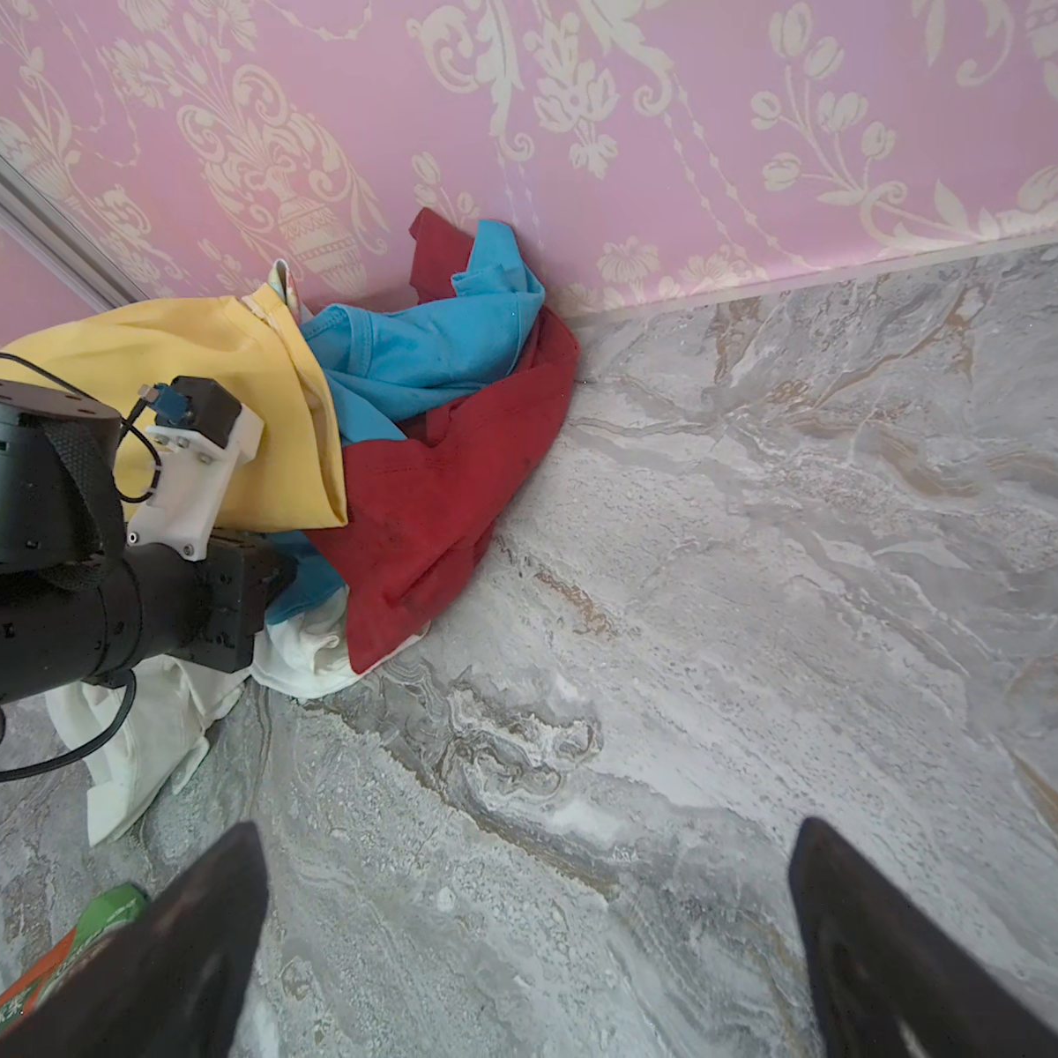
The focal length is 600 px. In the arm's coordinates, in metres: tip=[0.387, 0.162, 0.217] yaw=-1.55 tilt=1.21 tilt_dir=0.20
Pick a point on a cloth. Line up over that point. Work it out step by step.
Cloth: pixel (432, 487)
Going straight down, the gripper lands at: (738, 970)
Gap right in the picture: about -0.120 m
Gap up in the picture: about 0.233 m
Picture right, in the arm's axes = (cos(yaw), sin(yaw)) = (cos(-1.55), sin(-1.55)) = (0.021, -1.000)
Picture up, in the arm's axes = (-sin(yaw), cos(yaw)) = (1.000, 0.021)
Move = gap right * picture right + gap up * picture up = -0.120 * (0.021, -1.000) + 0.233 * (1.000, 0.021) = (0.230, 0.125) m
Target = tip + move = (0.387, 0.162) + (0.230, 0.125) = (0.617, 0.287) m
Length of the move = sqrt(0.230^2 + 0.125^2) = 0.262 m
Lined up before moving (within 0.02 m)? 0.262 >= 0.02, so no
